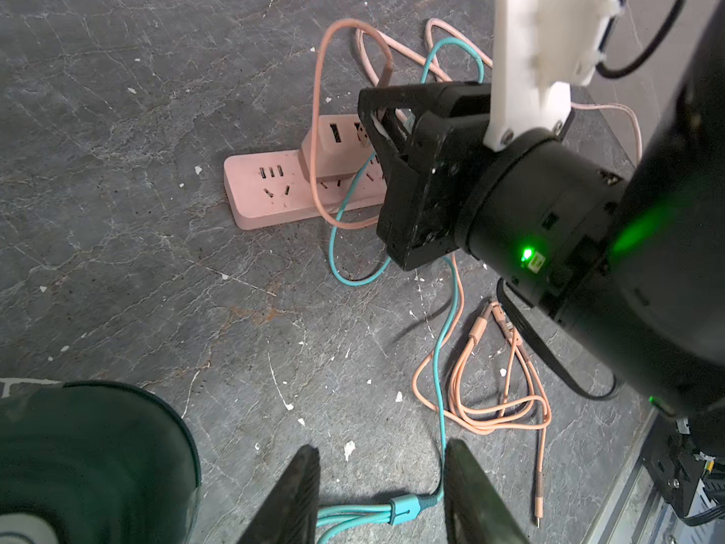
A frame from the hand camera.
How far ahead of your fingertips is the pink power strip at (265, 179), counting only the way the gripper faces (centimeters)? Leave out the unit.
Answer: 18.1
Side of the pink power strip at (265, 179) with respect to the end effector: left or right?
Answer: left
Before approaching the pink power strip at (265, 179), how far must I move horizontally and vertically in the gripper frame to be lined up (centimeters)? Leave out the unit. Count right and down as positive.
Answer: [-8.2, -3.3]
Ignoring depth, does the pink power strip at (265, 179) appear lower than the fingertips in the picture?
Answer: no
